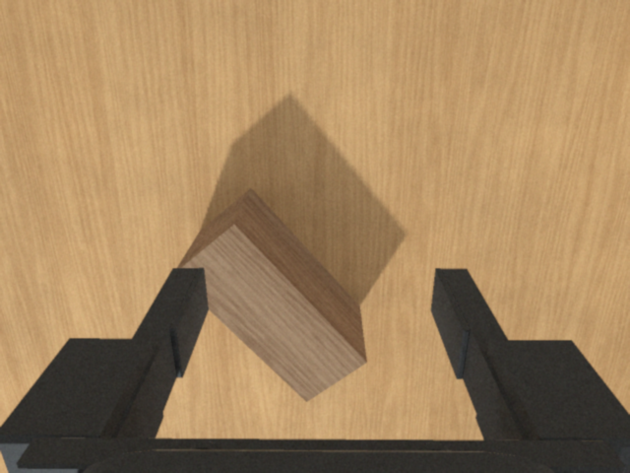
By how much should the gripper move forward to bring its tips level with the block? Use centimetres.
8.6 cm.
Q: how far are the fingertips from the spot at [31, 179]? Use centimetres.
22.2 cm.
How far do the arm's fingertips sit from the spot at [109, 156]? Use centimetres.
18.8 cm.
Determine if the block is positioned left of the end effector. Reply YES or NO.
YES.
The spot at [123, 237], left of the hand or right of it?
Left.
By how much should the gripper move forward to bring its tips level with the spot at [123, 237]? Use centimetres.
14.4 cm.
